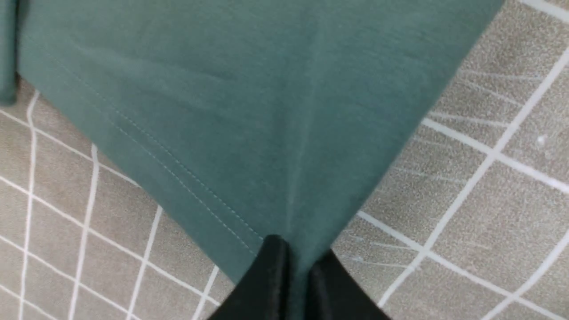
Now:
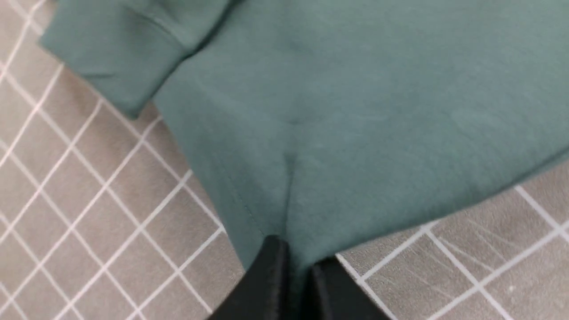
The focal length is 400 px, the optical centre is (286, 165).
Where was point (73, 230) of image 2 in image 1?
[28, 253]
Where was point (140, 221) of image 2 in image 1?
[82, 220]
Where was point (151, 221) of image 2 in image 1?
[92, 216]
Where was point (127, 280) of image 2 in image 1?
[103, 286]
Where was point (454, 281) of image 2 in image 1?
[459, 158]
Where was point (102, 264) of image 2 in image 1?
[73, 278]
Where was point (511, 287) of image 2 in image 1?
[540, 138]
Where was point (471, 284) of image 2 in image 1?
[483, 155]
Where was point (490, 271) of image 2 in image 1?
[504, 127]
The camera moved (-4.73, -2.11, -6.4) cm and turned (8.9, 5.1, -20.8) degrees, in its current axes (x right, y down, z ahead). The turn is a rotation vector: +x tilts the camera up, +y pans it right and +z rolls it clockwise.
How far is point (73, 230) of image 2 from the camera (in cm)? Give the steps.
Match in image 1: (28, 253)
Lens distortion: small
With the camera's turn undone = (28, 253) rotated by (-8.9, -5.1, 20.8) degrees = (-62, 212)
Disparity in x = -62 - 73 = -135 px
Pixels from centre = -62 - 286 = -348 px
Depth = (focal length × move right - pixels from centre × move ahead) / disparity = (400 × (-4.73) - (-348) × (-6.4)) / (-135) = (-1892 - 2227.2) / (-135) = -4119.2 / (-135) = 30.5 cm
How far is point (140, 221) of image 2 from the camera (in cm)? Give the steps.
Match in image 1: (82, 220)
Lens distortion: small
With the camera's turn undone = (82, 220) rotated by (-8.9, -5.1, 20.8) degrees = (12, 199)
Disparity in x = 12 - 140 = -128 px
Pixels from centre = 12 - 286 = -274 px
Depth = (focal length × move right - pixels from centre × move ahead) / disparity = (400 × (-4.73) - (-274) × (-6.4)) / (-128) = (-1892 - 1753.6) / (-128) = -3645.6 / (-128) = 28.5 cm
